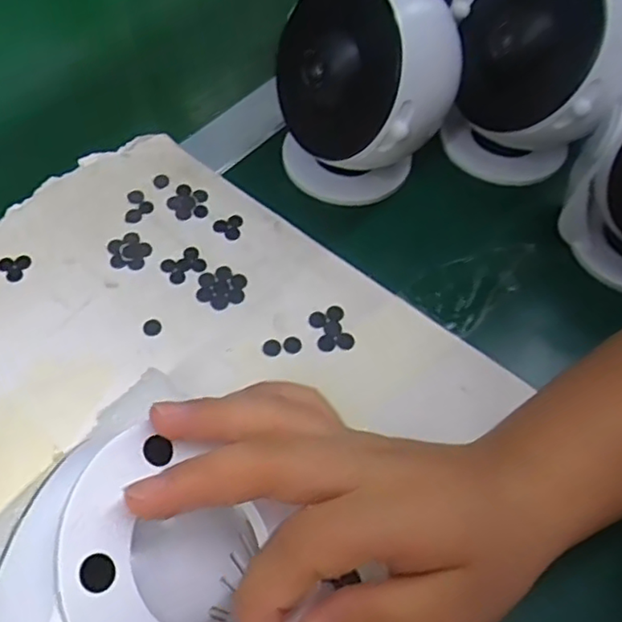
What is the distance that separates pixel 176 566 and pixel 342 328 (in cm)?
19.6

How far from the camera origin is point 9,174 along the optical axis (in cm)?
118.0

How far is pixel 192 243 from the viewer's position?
1.273ft

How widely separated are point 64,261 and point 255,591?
0.266m

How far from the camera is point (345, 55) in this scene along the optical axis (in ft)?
1.149

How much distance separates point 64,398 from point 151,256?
0.102 metres

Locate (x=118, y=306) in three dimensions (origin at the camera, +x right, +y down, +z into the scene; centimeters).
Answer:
(-11.3, -0.3, 36.0)

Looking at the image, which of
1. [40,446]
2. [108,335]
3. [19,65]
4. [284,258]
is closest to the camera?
[40,446]

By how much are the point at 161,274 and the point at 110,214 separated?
0.191 feet

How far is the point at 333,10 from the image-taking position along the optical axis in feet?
1.150

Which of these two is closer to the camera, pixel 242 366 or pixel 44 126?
pixel 242 366

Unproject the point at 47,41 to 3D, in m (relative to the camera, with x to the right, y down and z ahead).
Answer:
(-0.461, -0.472, 1.078)

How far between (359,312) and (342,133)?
102 mm

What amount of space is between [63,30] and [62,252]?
2.857ft

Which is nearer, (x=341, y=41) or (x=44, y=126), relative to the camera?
(x=341, y=41)

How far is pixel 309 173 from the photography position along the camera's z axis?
16.86 inches

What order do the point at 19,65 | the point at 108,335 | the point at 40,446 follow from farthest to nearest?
the point at 19,65 > the point at 108,335 > the point at 40,446

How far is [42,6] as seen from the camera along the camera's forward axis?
104.6 cm

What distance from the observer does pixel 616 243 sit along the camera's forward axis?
389mm

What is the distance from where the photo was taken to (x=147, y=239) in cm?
38.6

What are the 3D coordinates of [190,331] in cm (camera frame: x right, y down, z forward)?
(-6.9, 1.2, 35.5)

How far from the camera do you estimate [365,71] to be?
345 millimetres

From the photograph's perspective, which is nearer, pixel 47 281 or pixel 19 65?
pixel 47 281
